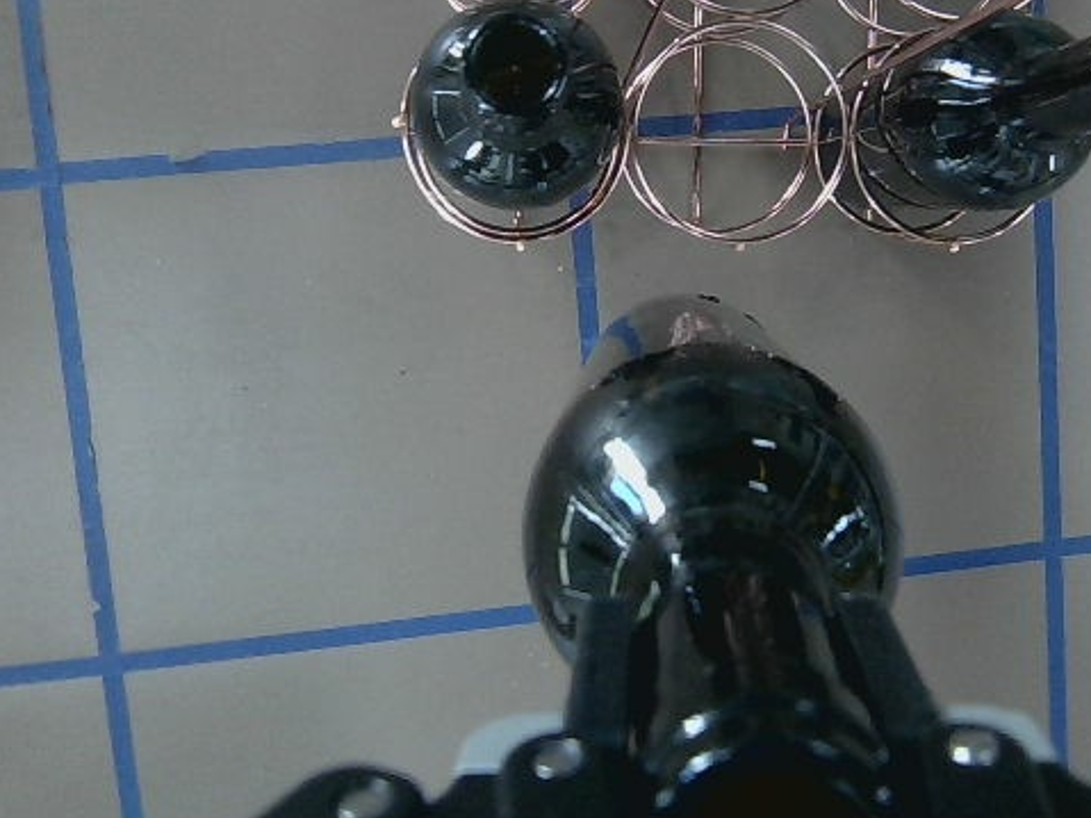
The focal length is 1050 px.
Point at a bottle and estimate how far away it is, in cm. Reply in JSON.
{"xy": [515, 96], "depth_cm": 25.9}
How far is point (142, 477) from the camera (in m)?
0.51
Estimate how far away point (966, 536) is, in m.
0.56
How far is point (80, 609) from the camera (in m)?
0.51
